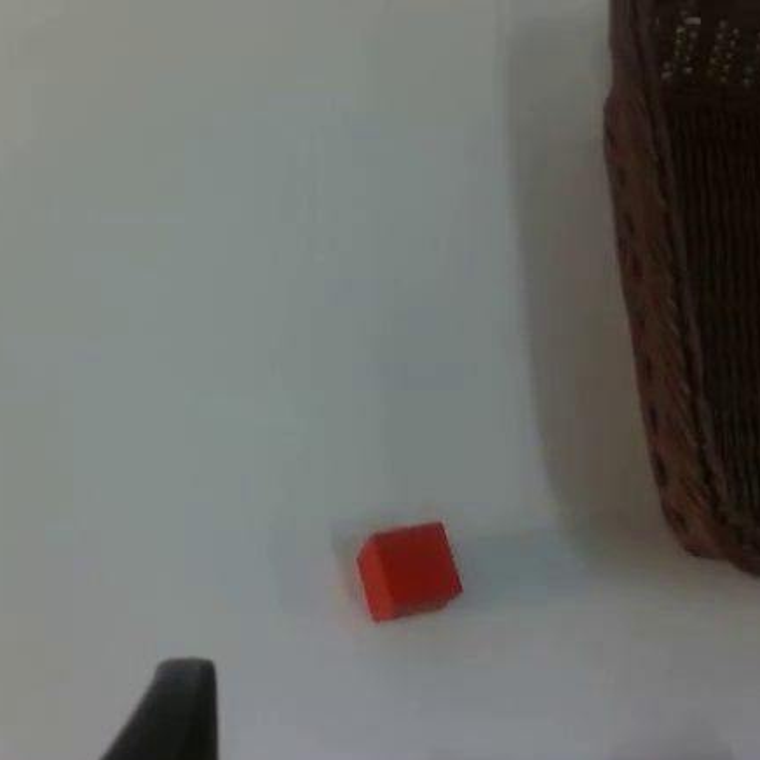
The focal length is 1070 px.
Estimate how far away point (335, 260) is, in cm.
49.2
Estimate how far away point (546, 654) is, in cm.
43.1
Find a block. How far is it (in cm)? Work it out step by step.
Location: (408, 574)
Opposite edges: (363, 580), (452, 561)
Span in pixels = √((452 - 363)² + (580 - 561)²) = 91 px
Actual span ≈ 3.5 cm
Distance from the camera = focal length · actual span / span in pixels = 1070 · 3.5 / 91 = 41.2 cm
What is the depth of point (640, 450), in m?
0.475
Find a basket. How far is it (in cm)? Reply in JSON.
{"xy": [703, 100], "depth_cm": 53.7}
